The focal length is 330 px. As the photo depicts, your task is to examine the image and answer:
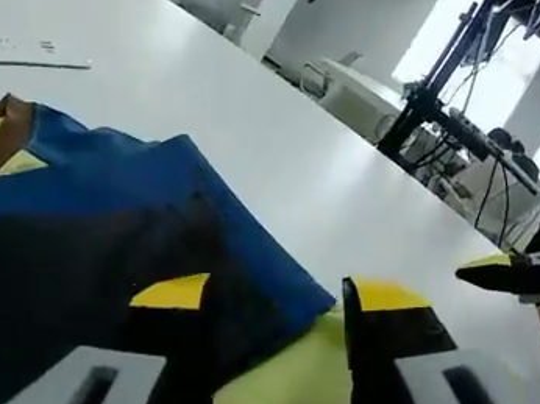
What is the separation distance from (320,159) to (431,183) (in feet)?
4.714

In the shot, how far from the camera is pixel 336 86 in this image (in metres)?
2.218

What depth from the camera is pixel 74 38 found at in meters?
0.274

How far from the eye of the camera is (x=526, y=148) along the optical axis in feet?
11.802

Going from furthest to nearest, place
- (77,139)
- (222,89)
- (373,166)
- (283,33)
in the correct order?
(283,33)
(373,166)
(222,89)
(77,139)

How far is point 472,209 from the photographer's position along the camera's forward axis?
143.6cm

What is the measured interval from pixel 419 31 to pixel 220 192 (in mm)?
4892

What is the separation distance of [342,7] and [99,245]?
16.996 ft

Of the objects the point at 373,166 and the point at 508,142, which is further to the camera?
the point at 508,142

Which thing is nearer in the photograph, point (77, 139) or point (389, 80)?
point (77, 139)

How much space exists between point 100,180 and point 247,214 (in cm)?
8.7

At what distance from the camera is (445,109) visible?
652mm

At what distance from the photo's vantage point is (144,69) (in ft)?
1.016

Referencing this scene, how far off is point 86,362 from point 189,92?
1.018 ft

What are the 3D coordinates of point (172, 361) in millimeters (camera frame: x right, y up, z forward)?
(-24, -41, 74)

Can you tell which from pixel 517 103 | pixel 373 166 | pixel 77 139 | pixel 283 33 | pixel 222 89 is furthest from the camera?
pixel 283 33

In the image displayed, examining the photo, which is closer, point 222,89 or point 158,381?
point 158,381

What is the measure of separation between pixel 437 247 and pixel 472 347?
0.506 feet

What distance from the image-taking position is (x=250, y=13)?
317.5 cm

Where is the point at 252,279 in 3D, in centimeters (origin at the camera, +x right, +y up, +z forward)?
(-0.9, -3.9, 16.0)

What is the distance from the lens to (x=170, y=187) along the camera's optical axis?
0.607 feet

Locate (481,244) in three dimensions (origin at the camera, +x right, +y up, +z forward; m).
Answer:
(0.345, -0.085, 0.462)

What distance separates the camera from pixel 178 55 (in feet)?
1.338
